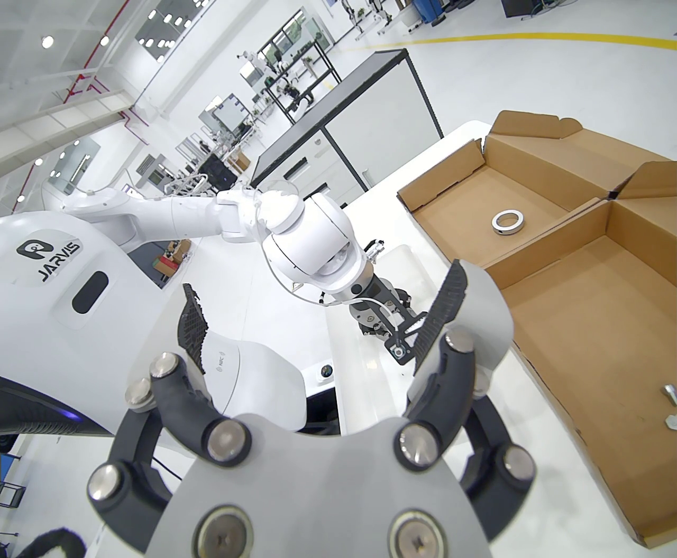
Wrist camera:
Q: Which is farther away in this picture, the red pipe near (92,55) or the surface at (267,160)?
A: the red pipe near (92,55)
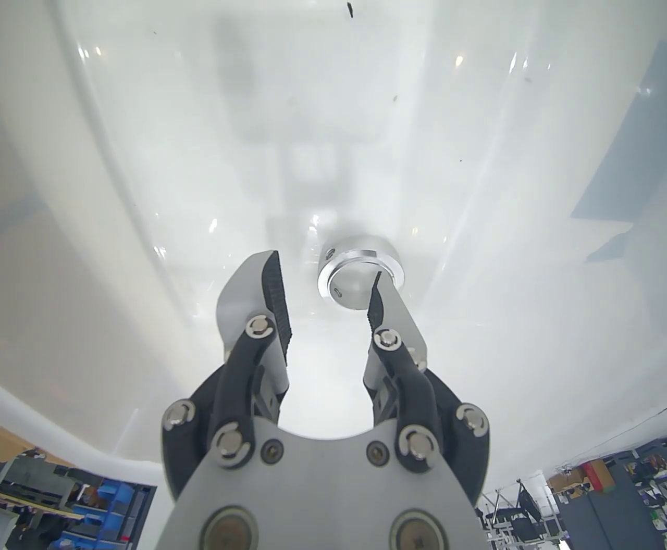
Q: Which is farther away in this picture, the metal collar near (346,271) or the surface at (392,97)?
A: the metal collar near (346,271)
